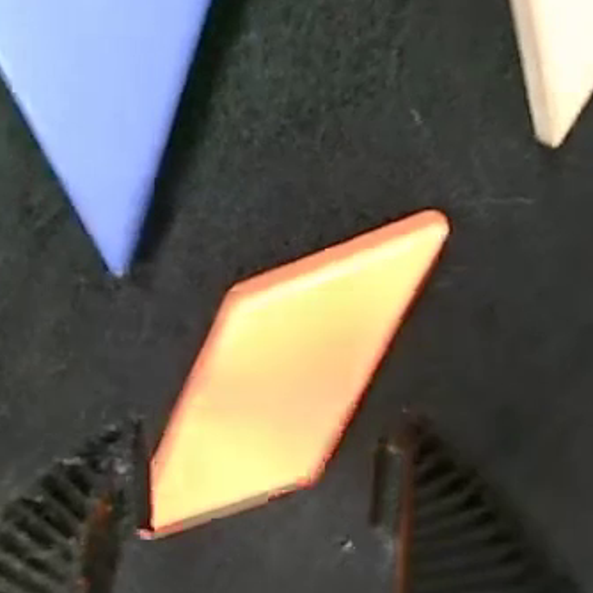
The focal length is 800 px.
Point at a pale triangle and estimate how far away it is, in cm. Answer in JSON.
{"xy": [585, 2], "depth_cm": 11.1}
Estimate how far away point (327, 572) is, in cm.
15.8
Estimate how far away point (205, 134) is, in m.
0.125
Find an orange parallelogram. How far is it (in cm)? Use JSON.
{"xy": [292, 373], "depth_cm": 13.5}
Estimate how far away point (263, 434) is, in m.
0.139
